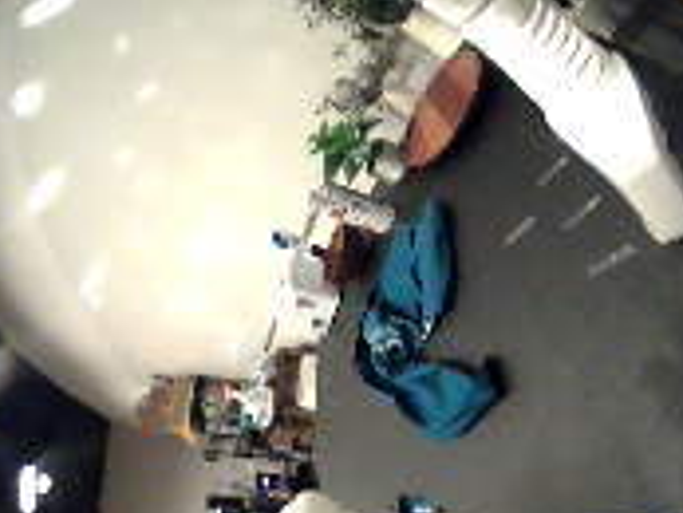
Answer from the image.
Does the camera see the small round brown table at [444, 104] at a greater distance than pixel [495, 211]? Yes
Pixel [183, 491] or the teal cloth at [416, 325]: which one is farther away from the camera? pixel [183, 491]
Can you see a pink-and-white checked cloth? No, there isn't one.
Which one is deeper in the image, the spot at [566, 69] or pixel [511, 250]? pixel [511, 250]
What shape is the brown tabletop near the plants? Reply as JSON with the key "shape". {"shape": "round"}
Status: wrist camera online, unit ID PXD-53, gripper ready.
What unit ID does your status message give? The unit ID is PXD-53.
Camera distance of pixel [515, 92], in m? 0.39
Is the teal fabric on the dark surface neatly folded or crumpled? Crumpled
